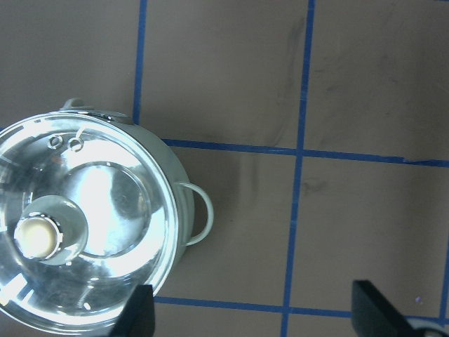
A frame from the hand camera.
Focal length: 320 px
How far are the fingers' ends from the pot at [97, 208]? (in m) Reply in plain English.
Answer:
Measured at the fingertips, my distance to the pot at [97, 208] is 0.327m.
